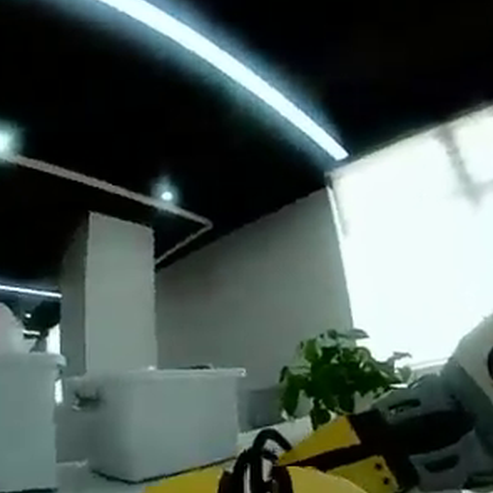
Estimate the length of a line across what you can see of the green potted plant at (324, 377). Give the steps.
Real span ~ 30.3 cm
Edge pixels: (280, 395), (375, 358)
Span in pixels = sqrt((375 - 280)**2 + (395 - 358)**2) = 102 px
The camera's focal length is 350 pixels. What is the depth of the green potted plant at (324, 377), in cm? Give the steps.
Distance from the camera = focal length * real span / span in pixels = 350 * 30.3 / 102 = 104.0 cm
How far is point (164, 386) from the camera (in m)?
0.723
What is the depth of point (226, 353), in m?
3.670
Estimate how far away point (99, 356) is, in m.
2.667
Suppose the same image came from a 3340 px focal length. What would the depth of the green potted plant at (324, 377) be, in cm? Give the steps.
Distance from the camera = focal length * real span / span in pixels = 3340 * 30.3 / 102 = 992.2 cm
